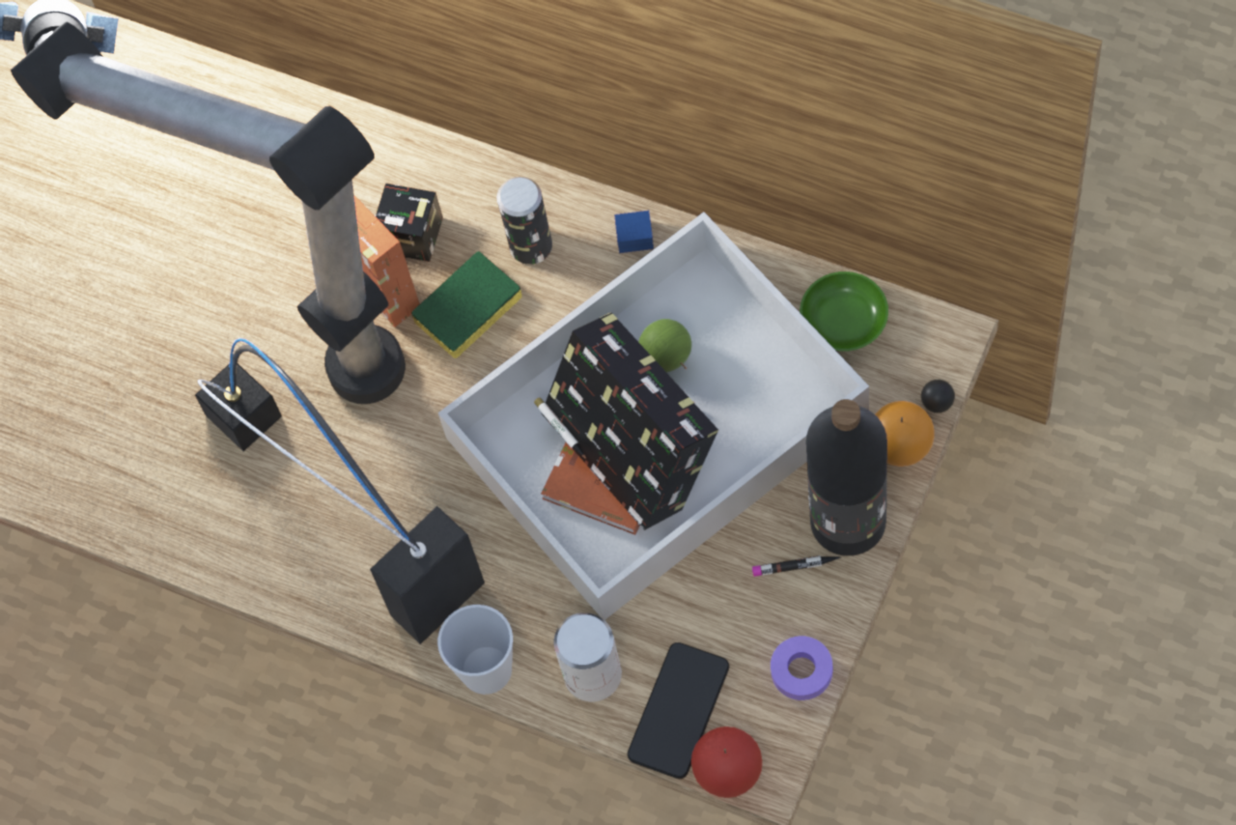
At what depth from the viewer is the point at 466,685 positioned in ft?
10.714

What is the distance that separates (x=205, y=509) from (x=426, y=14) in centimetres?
89.9

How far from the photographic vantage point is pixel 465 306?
11.343 ft

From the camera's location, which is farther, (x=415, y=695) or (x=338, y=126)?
(x=415, y=695)

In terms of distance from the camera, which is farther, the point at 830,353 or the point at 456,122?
the point at 456,122

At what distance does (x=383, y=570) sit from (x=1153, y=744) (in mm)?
1417

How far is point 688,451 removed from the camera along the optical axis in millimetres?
3227

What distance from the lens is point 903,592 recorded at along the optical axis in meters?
4.243

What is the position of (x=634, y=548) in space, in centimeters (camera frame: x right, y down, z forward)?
(2.0, 15.7, 334.0)

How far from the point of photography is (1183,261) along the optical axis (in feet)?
14.513

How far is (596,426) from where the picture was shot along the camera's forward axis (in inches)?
130.48

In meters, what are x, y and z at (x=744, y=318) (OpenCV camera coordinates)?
(0.152, -0.113, 3.447)

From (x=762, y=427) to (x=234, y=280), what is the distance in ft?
2.224

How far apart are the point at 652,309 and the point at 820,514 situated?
1.237 ft

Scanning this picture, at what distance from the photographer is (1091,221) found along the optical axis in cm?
446.4

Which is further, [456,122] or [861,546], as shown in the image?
[456,122]

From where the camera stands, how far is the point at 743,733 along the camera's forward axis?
318.0cm
